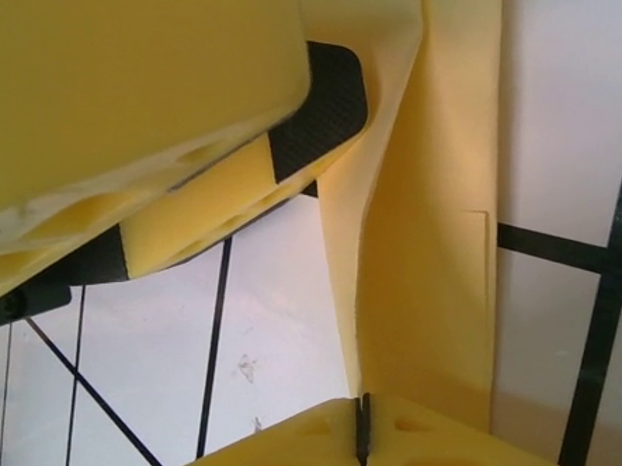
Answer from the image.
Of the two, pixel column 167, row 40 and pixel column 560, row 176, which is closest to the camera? Pixel column 167, row 40
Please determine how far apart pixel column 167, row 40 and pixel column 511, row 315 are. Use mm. About 67 mm
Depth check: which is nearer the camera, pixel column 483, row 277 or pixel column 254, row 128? Pixel column 254, row 128
